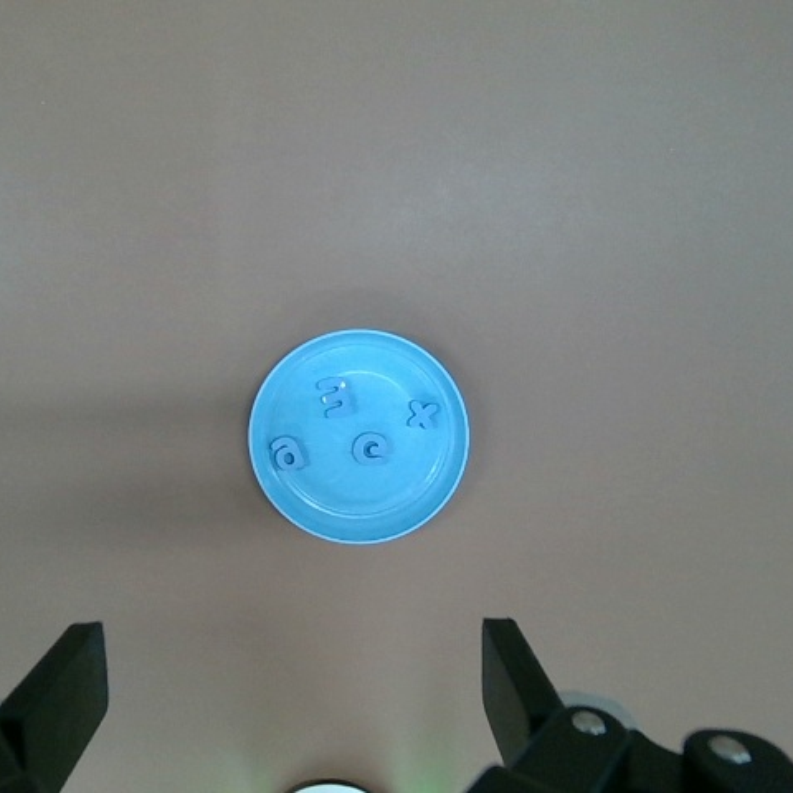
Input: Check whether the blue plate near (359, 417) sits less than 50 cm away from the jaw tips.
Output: yes
